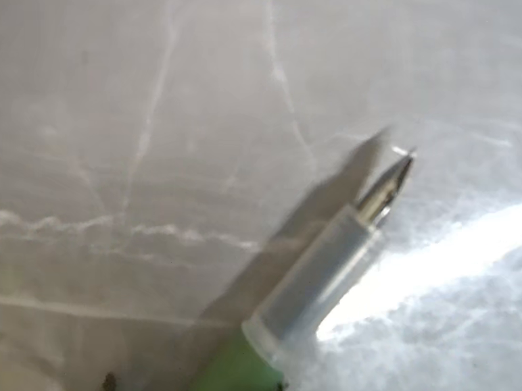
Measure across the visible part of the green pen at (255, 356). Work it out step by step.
True size ≈ 1.2 cm
Opposite edges: (233, 337), (282, 379)
Apparent size = sqrt((282 - 233)^2 + (379 - 337)^2) = 65 px
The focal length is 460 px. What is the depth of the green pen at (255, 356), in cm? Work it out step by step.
Depth = focal length * true size / apparent size = 460 * 1.2 / 65 = 8.5 cm
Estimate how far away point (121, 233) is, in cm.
9.2
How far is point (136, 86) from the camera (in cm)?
8.8
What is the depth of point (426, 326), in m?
0.096
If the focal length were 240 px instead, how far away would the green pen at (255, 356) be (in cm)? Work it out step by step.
Depth = focal length * true size / apparent size = 240 * 1.2 / 65 = 4.4 cm
